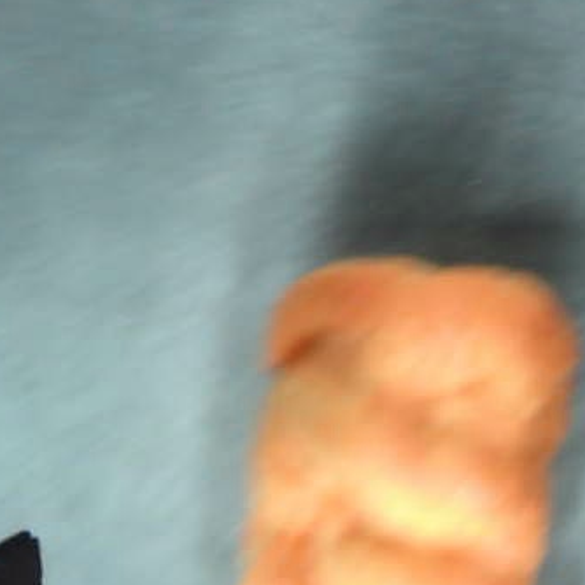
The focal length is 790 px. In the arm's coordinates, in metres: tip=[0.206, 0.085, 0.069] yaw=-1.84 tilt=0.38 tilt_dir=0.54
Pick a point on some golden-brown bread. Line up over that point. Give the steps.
Golden-brown bread: at (401, 508)
Spot straight below the gripper: (339, 548)
Offset right in the image ≈ 0.010 m
Offset up in the image ≈ 0.007 m
Image right, in the arm's axes = (cos(yaw), sin(yaw)) = (cos(-1.84), sin(-1.84)) = (-0.266, -0.964)
Image up, in the arm's axes = (-sin(yaw), cos(yaw)) = (0.964, -0.266)
Move = offset right · image right + offset up · image up = 0.010 · (-0.266, -0.964) + 0.007 · (0.964, -0.266) = (0.004, -0.012) m
Goal = tip + move = (0.206, 0.085) + (0.004, -0.012) = (0.210, 0.073) m
Distance to move = √(0.004² + (-0.012)²) = 0.013 m
Lined up before moving (within 0.02 m)? 0.013 < 0.02, so yes
